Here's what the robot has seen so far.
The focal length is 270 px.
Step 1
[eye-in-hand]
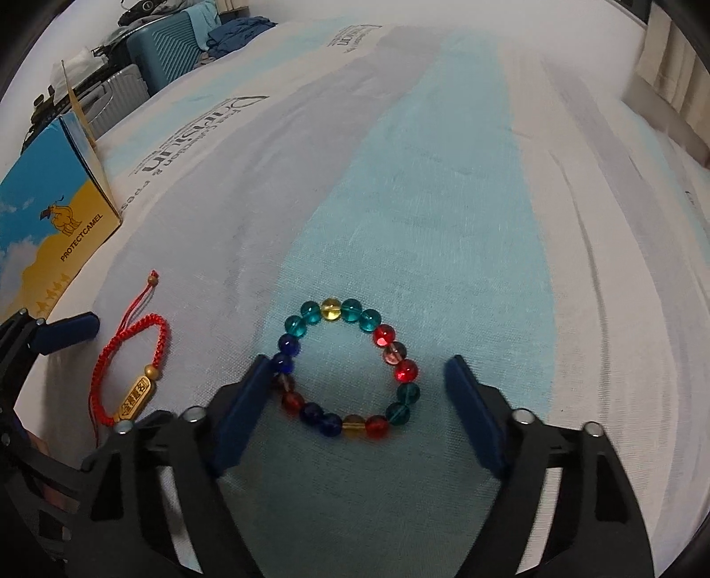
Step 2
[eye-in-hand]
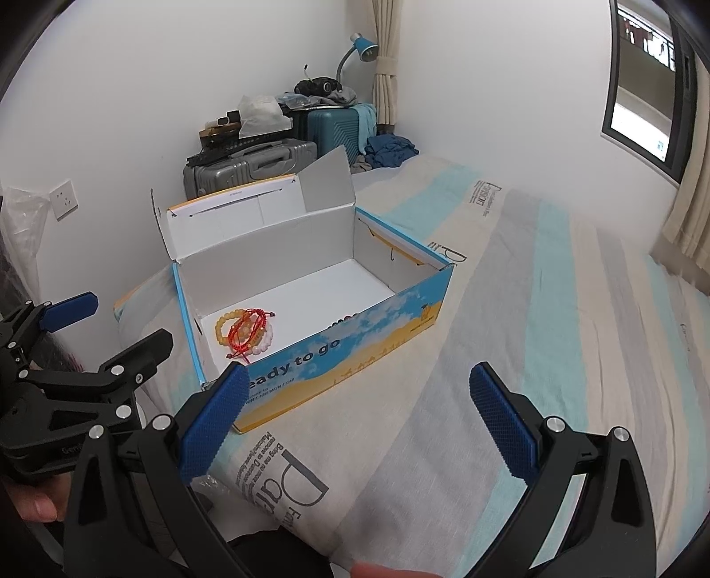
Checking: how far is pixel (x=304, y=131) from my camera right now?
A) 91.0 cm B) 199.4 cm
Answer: A) 91.0 cm
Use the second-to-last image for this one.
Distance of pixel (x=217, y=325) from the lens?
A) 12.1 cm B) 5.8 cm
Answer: A) 12.1 cm
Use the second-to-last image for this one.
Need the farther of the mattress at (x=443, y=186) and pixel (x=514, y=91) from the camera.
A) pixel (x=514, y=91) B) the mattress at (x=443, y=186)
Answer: A) pixel (x=514, y=91)
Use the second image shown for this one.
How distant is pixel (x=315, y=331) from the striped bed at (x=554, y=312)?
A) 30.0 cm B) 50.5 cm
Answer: B) 50.5 cm
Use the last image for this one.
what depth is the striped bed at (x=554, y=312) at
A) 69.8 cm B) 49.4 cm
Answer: B) 49.4 cm
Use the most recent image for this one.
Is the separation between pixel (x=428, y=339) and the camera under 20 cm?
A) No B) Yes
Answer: A) No
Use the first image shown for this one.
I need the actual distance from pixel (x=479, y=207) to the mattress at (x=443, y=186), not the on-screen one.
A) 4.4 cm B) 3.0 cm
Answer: B) 3.0 cm
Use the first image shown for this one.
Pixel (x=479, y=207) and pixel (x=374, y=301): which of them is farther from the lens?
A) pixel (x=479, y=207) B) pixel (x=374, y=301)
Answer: A) pixel (x=479, y=207)
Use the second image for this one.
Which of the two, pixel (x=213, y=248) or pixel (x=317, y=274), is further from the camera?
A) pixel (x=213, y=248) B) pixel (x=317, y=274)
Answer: B) pixel (x=317, y=274)
